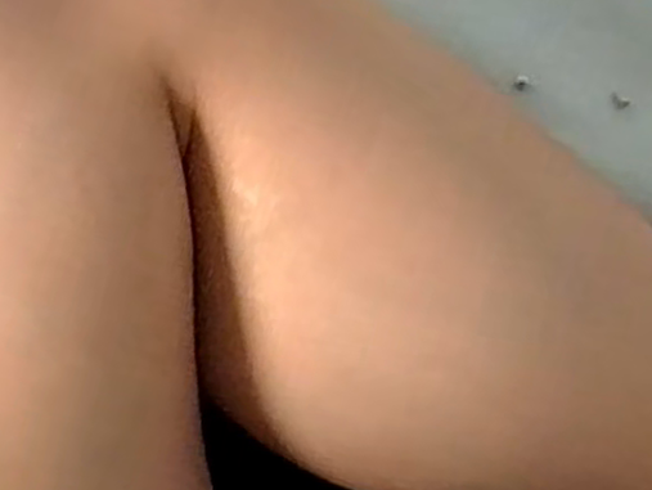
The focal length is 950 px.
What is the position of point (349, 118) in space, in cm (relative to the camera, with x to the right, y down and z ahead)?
(0.6, -3.0, 22.6)

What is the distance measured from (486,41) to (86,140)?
206 millimetres

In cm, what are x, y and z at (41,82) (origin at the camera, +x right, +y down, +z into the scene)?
(-5.8, -3.3, 19.4)

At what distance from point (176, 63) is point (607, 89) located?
0.206 meters

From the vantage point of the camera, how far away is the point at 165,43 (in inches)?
8.23

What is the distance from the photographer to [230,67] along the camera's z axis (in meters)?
0.216

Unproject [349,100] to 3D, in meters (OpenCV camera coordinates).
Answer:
(0.006, -0.035, 0.227)

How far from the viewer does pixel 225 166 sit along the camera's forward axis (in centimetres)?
22.3

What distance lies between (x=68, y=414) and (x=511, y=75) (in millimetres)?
221

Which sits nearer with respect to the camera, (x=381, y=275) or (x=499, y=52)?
(x=381, y=275)

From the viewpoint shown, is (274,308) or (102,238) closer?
(102,238)

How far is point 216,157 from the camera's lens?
22.2 cm

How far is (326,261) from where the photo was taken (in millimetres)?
229

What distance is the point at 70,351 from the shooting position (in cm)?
20.8

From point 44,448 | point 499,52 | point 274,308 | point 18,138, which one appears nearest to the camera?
point 18,138

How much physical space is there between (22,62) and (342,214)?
0.080 meters

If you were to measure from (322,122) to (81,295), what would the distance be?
2.67 inches

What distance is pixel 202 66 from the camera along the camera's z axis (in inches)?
8.40

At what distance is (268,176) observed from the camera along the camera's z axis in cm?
22.4

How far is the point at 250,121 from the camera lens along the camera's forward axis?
220 millimetres

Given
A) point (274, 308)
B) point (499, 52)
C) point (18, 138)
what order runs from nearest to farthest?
point (18, 138)
point (274, 308)
point (499, 52)

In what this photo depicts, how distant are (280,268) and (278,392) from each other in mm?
36

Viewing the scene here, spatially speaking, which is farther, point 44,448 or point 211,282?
point 211,282
